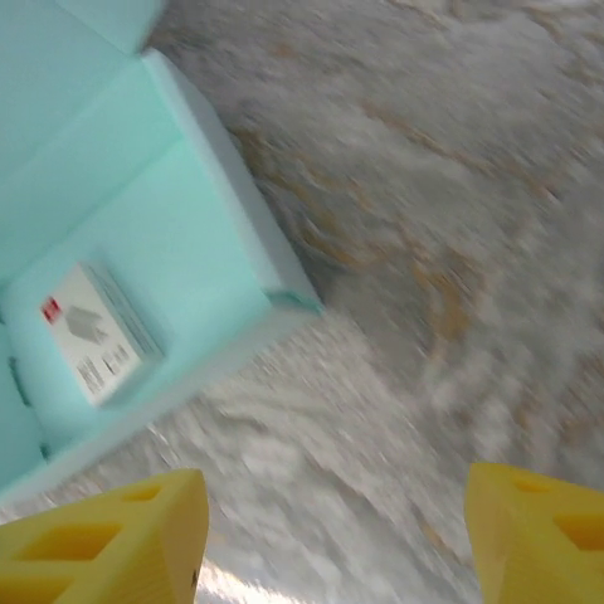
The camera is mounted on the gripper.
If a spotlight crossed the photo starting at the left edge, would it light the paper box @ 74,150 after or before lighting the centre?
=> before
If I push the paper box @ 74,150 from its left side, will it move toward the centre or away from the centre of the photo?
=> toward the centre
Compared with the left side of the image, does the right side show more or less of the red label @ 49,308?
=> less
